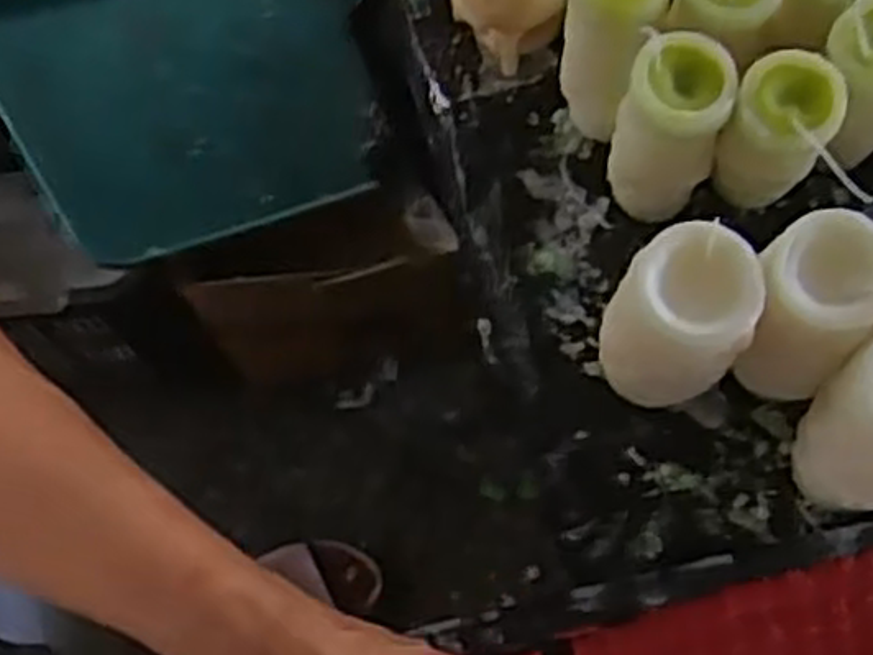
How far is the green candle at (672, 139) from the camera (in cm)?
61.5
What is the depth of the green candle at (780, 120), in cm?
59.8
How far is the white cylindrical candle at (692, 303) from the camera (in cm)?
57.5
